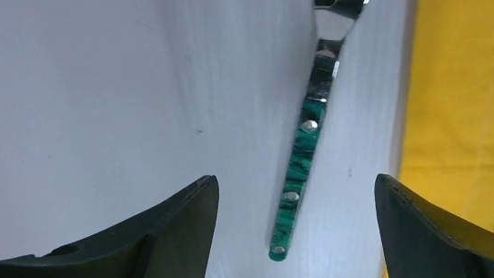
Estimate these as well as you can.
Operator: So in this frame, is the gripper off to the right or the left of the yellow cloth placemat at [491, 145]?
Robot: Left
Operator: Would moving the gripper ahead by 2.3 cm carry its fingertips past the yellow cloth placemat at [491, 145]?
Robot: No
